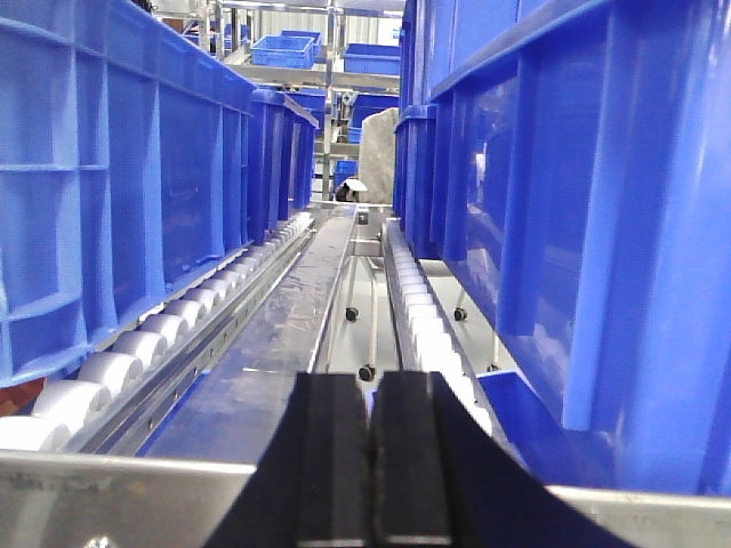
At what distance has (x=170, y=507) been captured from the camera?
0.18 m

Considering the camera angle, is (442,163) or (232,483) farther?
(442,163)

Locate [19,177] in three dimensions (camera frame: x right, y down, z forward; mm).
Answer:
(-131, -30, 216)

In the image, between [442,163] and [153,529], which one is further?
[442,163]

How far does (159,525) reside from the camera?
182mm

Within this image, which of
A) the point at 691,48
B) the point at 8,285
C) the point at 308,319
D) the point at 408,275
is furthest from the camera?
the point at 408,275

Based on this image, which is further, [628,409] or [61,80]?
[61,80]

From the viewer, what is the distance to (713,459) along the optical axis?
0.17 meters

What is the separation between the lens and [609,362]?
0.633 feet

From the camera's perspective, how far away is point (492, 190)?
372 mm

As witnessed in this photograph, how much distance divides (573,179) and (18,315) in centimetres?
22.5

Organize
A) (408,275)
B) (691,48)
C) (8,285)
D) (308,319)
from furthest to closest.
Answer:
1. (408,275)
2. (308,319)
3. (8,285)
4. (691,48)

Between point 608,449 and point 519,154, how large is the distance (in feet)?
0.47

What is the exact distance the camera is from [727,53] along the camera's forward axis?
0.482ft

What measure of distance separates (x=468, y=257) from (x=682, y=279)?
278 millimetres

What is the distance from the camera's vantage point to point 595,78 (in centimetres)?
20.7

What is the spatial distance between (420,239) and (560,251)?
387mm

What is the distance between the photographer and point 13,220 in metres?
0.21

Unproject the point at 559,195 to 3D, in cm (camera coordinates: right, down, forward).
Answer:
(8.4, -2.6, 24.3)

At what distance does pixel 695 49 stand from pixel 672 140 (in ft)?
0.08

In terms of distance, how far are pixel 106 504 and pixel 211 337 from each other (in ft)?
0.74

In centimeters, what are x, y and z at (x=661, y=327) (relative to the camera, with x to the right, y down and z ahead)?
(8.9, 2.1, 17.0)

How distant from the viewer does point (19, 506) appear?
186 millimetres
